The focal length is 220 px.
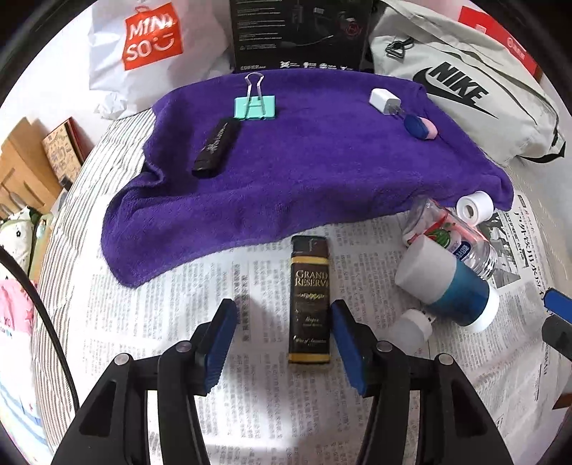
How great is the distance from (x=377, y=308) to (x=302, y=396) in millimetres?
68

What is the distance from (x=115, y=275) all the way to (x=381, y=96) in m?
0.319

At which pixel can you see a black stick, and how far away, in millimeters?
(216,148), 163 millimeters

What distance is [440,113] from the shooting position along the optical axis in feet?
0.606

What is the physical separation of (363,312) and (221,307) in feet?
0.268

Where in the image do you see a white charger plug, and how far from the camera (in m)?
(383, 102), 0.200 m

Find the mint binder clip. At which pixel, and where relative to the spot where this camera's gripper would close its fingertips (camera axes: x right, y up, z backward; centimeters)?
[256, 106], offset (-2.7, 18.0, -6.0)

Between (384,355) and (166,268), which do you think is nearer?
(384,355)

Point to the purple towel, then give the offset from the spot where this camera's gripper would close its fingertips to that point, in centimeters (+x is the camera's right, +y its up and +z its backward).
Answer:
(304,172), offset (1.7, 9.4, -3.3)

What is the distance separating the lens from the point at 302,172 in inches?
6.41

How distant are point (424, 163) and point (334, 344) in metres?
0.190

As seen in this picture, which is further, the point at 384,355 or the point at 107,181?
the point at 107,181

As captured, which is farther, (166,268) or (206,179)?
(206,179)

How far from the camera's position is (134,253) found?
11.4cm

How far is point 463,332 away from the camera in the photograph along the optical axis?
4.30 inches

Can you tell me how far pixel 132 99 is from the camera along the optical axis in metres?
0.210

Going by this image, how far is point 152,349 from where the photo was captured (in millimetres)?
109

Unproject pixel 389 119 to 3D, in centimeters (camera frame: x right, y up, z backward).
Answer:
(12.8, 15.5, -20.8)

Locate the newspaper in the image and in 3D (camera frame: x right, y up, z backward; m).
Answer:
(179,293), at (-0.066, -0.029, -0.126)

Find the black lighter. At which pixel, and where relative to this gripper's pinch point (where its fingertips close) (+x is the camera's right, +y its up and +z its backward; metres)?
(309,300), offset (0.015, 0.006, 0.013)

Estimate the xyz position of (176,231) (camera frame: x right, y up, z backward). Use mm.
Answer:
(-62, 10, -118)

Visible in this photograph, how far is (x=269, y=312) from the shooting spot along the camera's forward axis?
123 mm

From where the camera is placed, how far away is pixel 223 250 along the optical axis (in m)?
0.138
